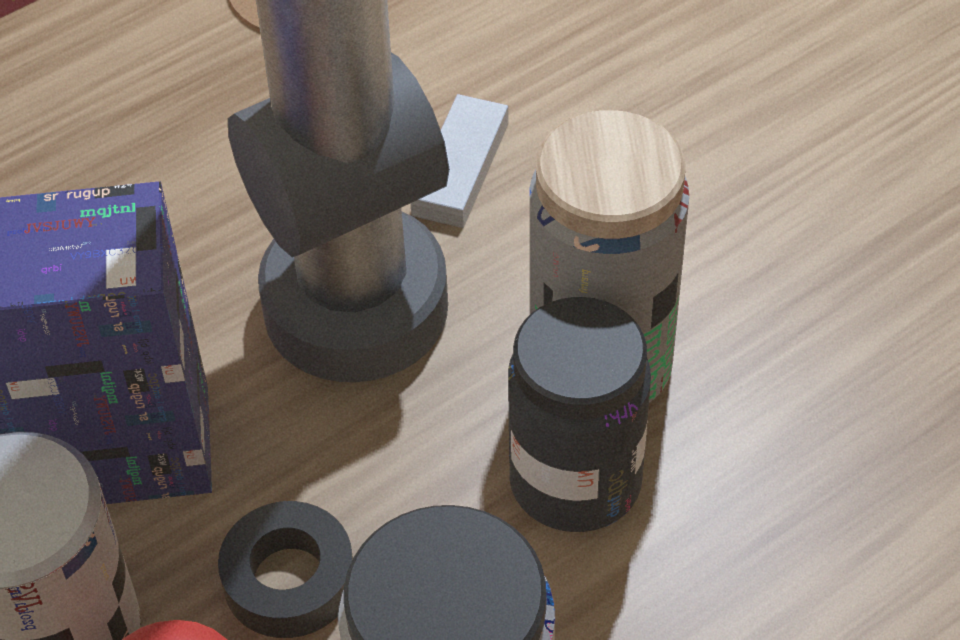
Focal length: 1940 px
1. Which is closer to where the photo was taken from, the block at (468, 159) or the jar at (612, 223)?
jar
2. What's the depth to the spot at pixel (465, 105), in millimeters? Leave out the unit.
1044
3. how far between the block at (468, 159) and the jar at (612, 223)
I need it in millimeters. Leave out the unit.
213
